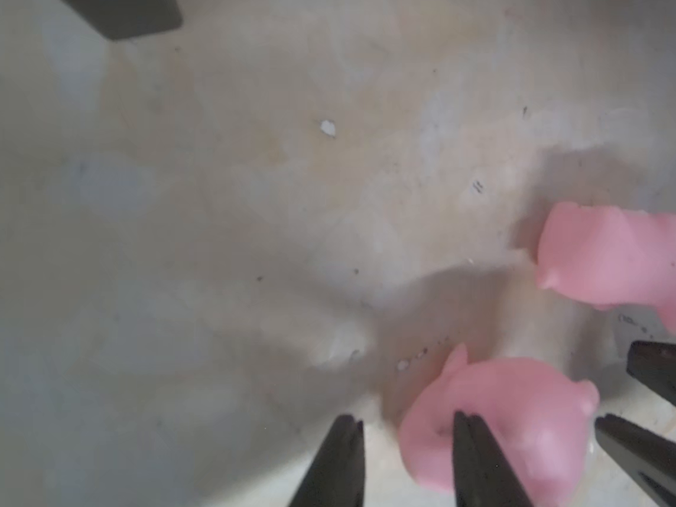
In the wrist camera view, aligning the jaws with the pink pig at (613, 256) takes a move of 2 inches to the right and 1 inch up.
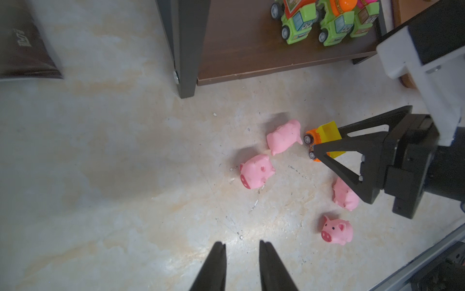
In the wrist camera view, aligning the jaws with the pig at (281, 138) takes a move of 2 inches to the right and 1 inch up.
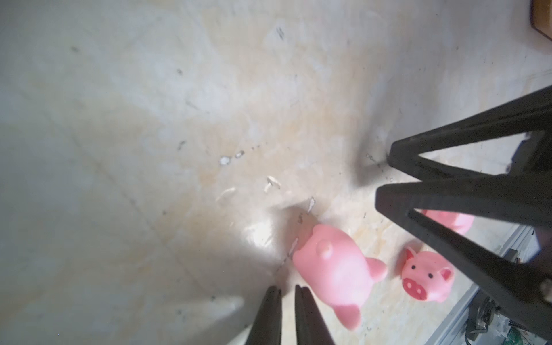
In the wrist camera view, aligning the jaws with the pink pig at (332, 265) takes a move of 1 inch to the right and 1 inch up.
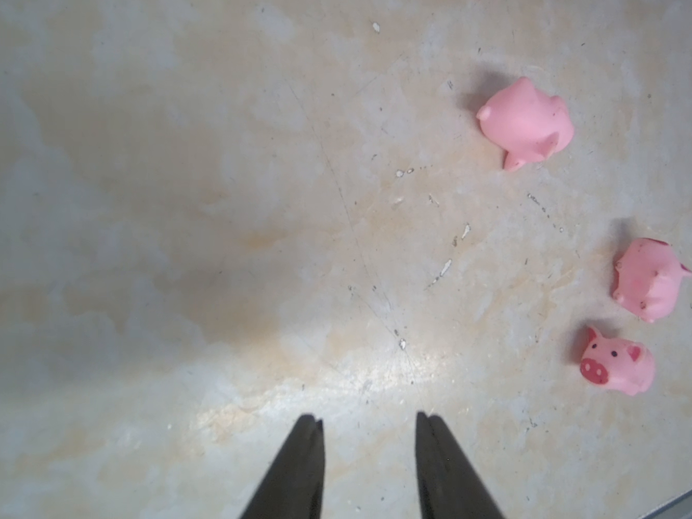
In the wrist camera view, aligning the jaws with the pink pig at (522, 118) takes a move of 3 inches to the right and 2 inches up.
